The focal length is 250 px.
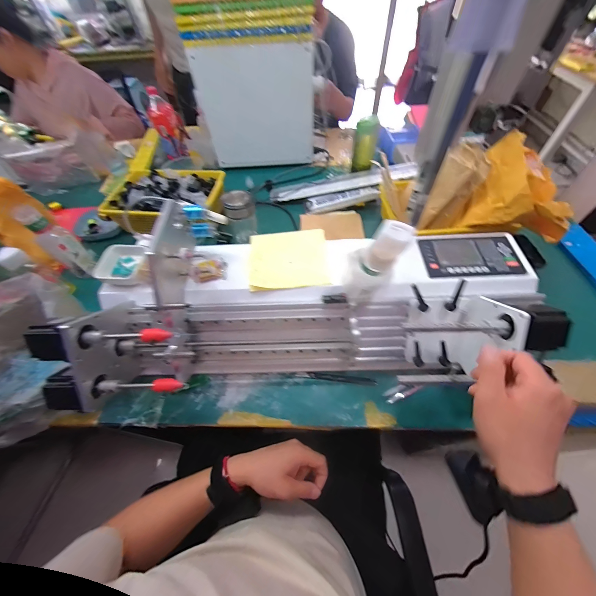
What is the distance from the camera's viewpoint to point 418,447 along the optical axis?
3.219ft

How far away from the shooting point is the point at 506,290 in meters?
0.45

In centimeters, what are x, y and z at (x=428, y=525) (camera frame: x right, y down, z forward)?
(39.9, 69.2, 77.5)

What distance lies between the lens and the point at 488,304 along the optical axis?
15.24 inches

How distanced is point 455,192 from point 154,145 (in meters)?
1.43

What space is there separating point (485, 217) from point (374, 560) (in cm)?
78.2

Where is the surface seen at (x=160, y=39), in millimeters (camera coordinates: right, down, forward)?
(-891, -1680, 1655)

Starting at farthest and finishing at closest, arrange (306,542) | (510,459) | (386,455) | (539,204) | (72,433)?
(72,433), (386,455), (539,204), (306,542), (510,459)

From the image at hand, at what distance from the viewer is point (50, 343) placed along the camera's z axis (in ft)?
1.20

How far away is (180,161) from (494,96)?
120.8 centimetres

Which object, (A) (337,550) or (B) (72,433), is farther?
(B) (72,433)

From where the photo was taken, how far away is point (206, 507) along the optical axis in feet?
1.36

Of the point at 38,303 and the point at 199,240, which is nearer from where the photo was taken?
the point at 38,303

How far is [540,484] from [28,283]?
0.85m

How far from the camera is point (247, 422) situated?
47.4 centimetres

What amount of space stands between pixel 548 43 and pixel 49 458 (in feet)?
8.45

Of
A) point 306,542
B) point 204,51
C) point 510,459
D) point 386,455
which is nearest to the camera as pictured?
point 510,459

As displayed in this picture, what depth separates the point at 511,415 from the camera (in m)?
0.26

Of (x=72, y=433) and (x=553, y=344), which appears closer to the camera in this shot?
(x=553, y=344)

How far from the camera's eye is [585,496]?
113.0 cm

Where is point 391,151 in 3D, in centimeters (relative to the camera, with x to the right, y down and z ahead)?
(35.7, -56.2, 97.7)

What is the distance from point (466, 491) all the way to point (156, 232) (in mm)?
528

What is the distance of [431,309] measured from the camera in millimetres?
442
